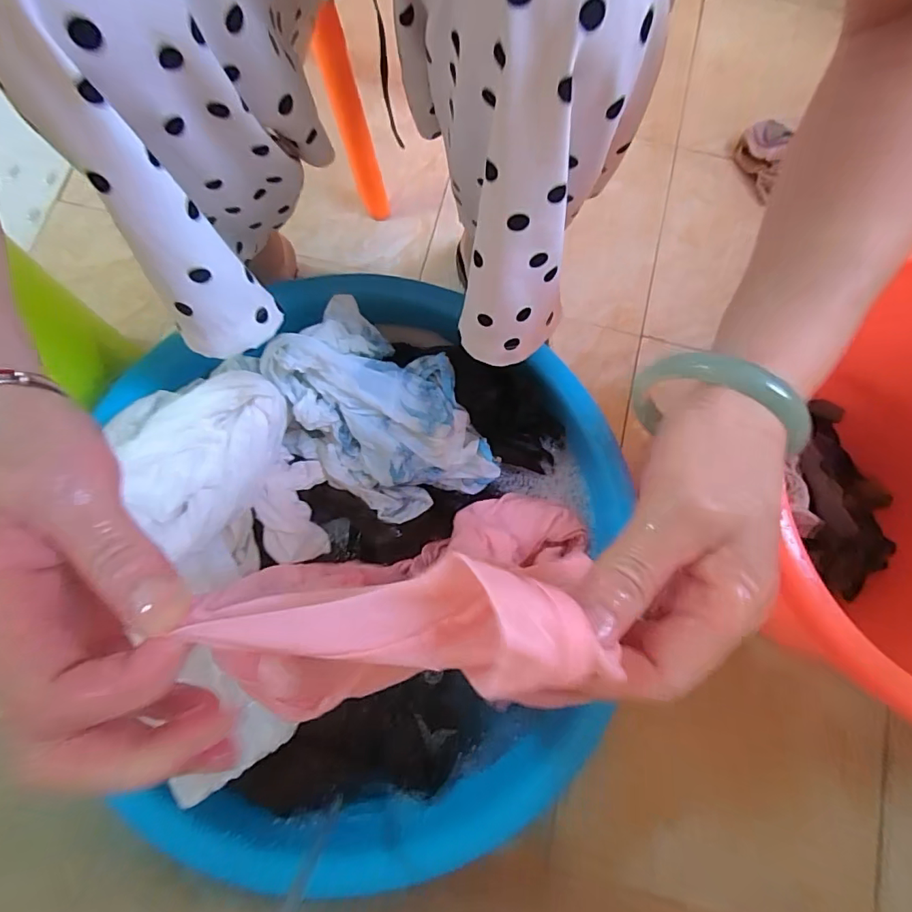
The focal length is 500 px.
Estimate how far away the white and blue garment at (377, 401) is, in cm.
42.8
